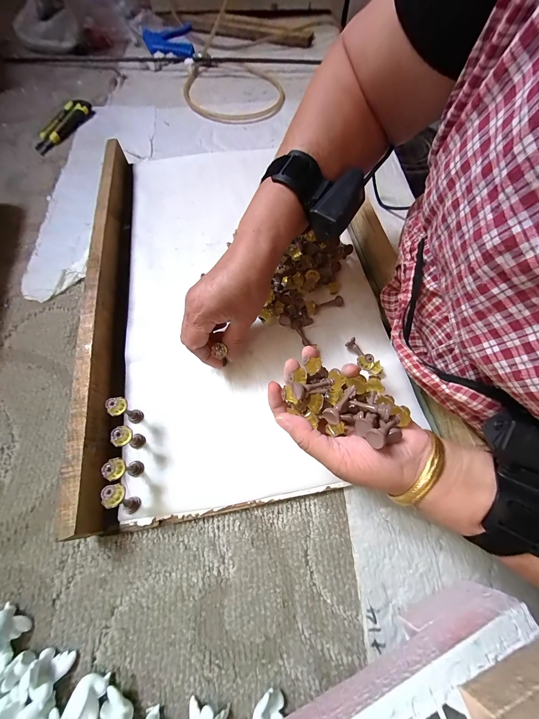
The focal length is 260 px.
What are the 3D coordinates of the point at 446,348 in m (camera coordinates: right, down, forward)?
(0.170, -0.010, 0.248)

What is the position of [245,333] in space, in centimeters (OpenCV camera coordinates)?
(-2.7, -2.9, 28.3)

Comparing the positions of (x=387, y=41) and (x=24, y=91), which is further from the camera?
(x=24, y=91)

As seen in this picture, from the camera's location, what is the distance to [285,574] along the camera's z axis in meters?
0.246

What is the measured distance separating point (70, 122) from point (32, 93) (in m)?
0.186

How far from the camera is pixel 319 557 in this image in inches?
9.97

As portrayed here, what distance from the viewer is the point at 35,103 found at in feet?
1.944

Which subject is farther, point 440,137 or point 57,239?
point 57,239

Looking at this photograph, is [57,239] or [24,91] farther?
[24,91]

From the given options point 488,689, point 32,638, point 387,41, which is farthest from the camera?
point 32,638

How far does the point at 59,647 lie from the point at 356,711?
244 mm

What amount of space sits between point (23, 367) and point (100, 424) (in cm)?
15.9

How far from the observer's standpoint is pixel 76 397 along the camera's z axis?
0.860ft

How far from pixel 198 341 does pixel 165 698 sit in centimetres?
30.2

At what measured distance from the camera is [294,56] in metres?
0.704

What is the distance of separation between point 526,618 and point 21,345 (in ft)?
1.924

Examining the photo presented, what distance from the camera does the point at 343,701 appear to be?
0.171 meters

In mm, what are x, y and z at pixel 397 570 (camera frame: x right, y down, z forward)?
(125, 206, 252)

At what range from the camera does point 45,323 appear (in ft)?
1.176

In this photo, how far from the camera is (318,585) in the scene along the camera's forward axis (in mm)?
245

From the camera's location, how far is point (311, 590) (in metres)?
0.243

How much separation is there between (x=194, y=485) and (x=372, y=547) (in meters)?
0.191

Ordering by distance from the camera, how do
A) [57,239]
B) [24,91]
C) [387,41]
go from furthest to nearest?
[24,91]
[57,239]
[387,41]
